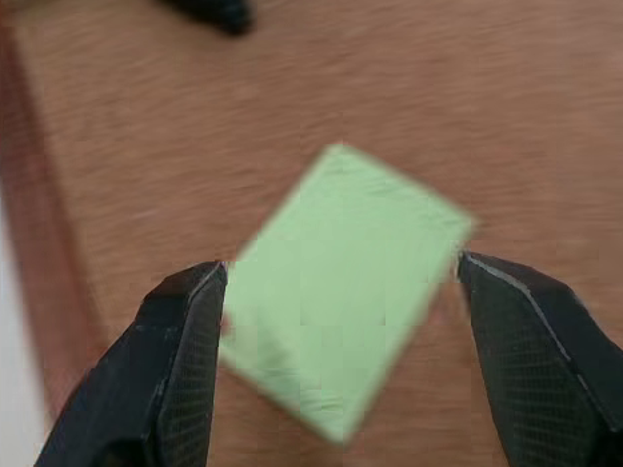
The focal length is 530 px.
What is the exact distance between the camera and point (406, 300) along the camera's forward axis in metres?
0.144

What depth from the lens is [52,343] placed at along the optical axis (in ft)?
0.450

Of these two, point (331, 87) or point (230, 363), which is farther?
point (331, 87)

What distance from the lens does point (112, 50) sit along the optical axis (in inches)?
7.46

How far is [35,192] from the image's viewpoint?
16.0 cm

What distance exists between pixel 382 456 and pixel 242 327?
4.7cm

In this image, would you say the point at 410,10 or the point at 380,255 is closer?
the point at 380,255

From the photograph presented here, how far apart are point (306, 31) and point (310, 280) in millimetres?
101

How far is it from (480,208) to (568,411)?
9.7 cm

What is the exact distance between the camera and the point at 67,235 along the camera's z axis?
0.152 m

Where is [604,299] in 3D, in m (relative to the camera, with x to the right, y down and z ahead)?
(0.080, 0.018, 0.145)

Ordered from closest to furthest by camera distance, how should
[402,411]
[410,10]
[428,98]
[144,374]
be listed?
[144,374]
[402,411]
[428,98]
[410,10]

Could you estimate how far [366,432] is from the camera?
0.128 metres

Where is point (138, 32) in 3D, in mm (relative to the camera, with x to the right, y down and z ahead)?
(-66, -77, 194)

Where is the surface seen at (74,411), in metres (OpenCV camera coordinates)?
(-0.029, 0.022, 0.062)

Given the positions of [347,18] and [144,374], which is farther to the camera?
[347,18]

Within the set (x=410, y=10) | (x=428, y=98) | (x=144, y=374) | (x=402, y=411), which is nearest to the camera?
(x=144, y=374)

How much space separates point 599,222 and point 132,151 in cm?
14.6

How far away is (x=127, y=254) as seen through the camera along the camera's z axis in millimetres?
150

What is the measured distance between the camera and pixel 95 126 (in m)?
0.172

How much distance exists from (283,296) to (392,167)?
2.16 inches

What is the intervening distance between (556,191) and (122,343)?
0.452 ft

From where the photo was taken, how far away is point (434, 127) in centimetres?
17.2
